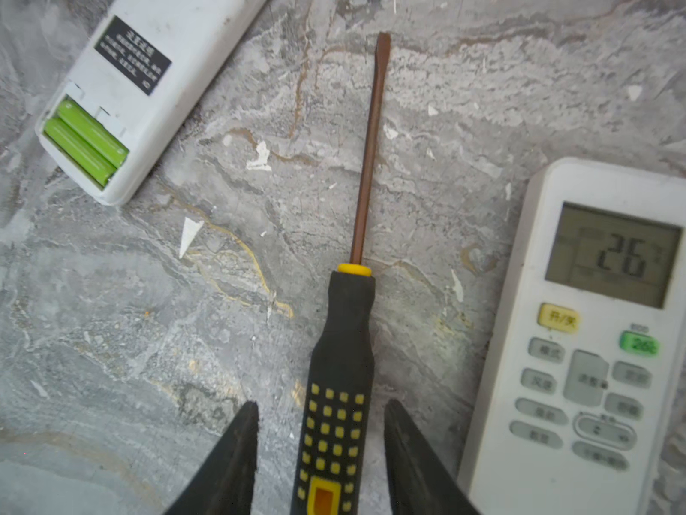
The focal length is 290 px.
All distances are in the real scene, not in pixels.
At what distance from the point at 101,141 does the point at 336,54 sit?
0.11m

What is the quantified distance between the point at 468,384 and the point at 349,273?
6.7 cm

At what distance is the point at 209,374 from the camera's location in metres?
0.13

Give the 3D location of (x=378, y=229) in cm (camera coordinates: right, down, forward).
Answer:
(1.5, -1.2, 12.8)

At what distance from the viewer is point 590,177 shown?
0.11 meters

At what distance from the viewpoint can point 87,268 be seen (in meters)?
0.14

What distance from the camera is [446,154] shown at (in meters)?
0.13

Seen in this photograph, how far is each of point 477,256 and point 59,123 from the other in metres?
0.20

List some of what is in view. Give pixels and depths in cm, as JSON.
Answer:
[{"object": "screwdriver", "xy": [340, 356], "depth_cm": 10.8}]

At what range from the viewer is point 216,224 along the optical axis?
13.3 cm

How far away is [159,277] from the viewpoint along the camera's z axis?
0.441 ft

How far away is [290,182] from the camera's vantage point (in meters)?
0.13

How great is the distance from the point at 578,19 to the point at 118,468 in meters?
0.28

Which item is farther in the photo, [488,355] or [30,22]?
[30,22]

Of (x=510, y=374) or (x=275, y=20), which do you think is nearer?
(x=510, y=374)

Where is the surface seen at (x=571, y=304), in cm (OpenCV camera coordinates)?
(8.0, 1.5, 10.8)

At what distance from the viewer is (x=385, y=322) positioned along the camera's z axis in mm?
127
